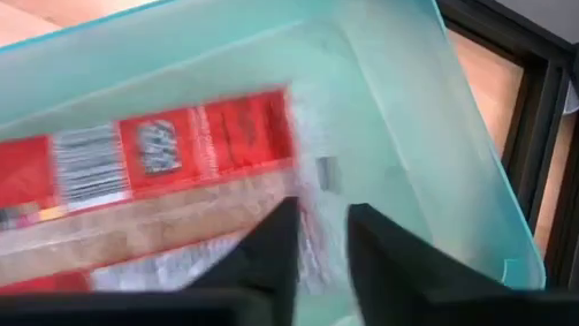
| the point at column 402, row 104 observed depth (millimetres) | 215 |
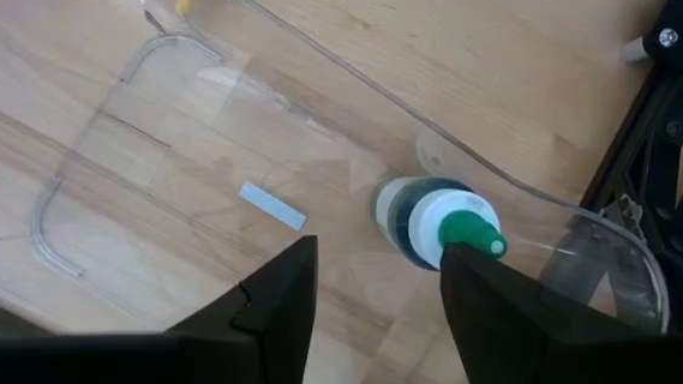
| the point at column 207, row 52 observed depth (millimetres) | 214 |
